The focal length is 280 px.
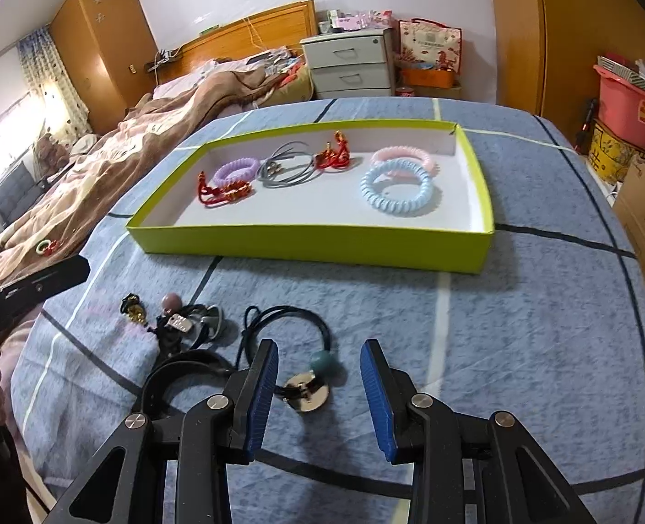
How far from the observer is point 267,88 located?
1.010 metres

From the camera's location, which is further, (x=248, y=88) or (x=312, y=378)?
(x=248, y=88)

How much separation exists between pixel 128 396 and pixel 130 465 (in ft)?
0.390

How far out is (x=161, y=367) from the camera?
0.130 meters

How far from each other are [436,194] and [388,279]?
8.7 centimetres

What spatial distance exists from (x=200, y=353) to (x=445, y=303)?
13.2 cm

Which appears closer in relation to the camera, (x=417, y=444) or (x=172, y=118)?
(x=417, y=444)

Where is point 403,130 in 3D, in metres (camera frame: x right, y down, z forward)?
(0.074, -0.121, 0.232)

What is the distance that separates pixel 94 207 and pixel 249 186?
1.857 feet

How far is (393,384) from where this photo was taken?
0.279 feet

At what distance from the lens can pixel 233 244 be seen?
17.9 centimetres

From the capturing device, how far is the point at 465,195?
0.616 ft

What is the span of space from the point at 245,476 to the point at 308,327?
0.084 m

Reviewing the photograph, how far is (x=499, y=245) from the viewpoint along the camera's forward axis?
156 mm

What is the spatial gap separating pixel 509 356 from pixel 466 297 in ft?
0.134

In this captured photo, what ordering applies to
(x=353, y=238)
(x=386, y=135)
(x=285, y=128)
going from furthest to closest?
1. (x=285, y=128)
2. (x=386, y=135)
3. (x=353, y=238)

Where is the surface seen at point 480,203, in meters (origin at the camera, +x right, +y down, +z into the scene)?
(0.097, -0.037, 0.152)

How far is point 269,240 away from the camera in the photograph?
0.167 metres

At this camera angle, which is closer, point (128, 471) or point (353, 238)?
point (128, 471)

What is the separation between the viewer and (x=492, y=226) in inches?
4.89

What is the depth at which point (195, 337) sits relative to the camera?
153 millimetres

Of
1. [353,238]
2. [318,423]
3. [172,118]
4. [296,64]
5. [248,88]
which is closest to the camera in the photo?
[318,423]

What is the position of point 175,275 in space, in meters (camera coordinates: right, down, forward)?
(-0.113, 0.009, 0.196)
